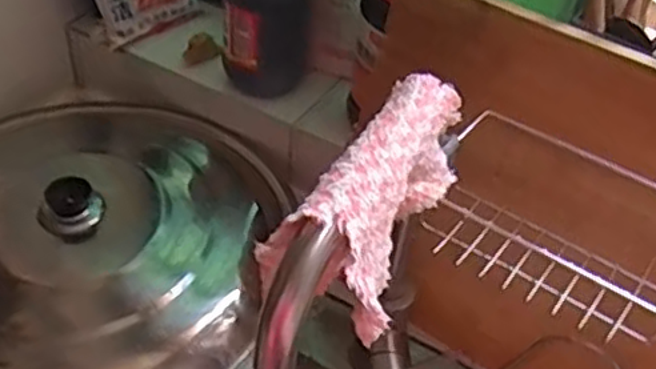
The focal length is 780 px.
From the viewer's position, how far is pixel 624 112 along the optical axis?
56.4 cm

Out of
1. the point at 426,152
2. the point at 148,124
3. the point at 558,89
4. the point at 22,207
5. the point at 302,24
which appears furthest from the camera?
the point at 148,124

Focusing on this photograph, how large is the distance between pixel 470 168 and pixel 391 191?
0.183 metres

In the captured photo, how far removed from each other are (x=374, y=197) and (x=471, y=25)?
0.239m

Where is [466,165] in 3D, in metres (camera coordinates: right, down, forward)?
(0.107, -0.015, 0.608)

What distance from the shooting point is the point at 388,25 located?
2.110 ft

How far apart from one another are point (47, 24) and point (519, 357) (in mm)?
622

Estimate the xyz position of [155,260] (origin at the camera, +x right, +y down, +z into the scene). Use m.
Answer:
(-0.167, 0.073, 0.759)

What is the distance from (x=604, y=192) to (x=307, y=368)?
1.140 feet

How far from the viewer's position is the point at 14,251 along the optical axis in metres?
0.647

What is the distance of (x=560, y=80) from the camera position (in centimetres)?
58.5

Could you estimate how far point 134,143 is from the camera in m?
0.840

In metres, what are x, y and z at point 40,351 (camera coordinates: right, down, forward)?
(-0.231, 0.134, 0.629)

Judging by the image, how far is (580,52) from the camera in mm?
570

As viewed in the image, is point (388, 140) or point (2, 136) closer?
point (388, 140)

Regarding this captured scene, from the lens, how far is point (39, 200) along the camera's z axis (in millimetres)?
687

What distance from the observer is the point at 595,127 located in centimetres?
58.1

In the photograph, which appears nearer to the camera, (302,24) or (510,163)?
(510,163)

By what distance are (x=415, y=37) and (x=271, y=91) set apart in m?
0.214

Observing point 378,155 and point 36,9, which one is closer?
point 378,155

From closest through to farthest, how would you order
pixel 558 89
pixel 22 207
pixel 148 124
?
pixel 558 89, pixel 22 207, pixel 148 124

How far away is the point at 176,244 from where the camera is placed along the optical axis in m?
0.790

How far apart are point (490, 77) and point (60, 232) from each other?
0.385 metres
